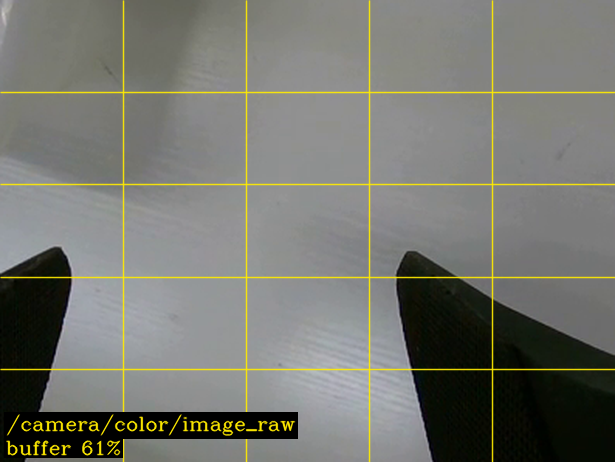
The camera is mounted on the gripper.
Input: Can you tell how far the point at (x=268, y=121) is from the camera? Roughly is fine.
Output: 326 millimetres from the camera.
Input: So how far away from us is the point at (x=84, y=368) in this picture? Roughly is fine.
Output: 355 millimetres from the camera.
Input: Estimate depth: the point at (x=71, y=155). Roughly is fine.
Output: The camera is 329 millimetres from the point at (x=71, y=155).
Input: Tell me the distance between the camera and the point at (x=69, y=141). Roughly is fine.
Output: That's 327 millimetres.
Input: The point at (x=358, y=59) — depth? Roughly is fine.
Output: The camera is 320 millimetres from the point at (x=358, y=59).
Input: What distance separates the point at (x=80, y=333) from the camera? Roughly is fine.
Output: I'd estimate 351 millimetres.
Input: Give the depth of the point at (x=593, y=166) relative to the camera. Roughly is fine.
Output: 332 millimetres or so.
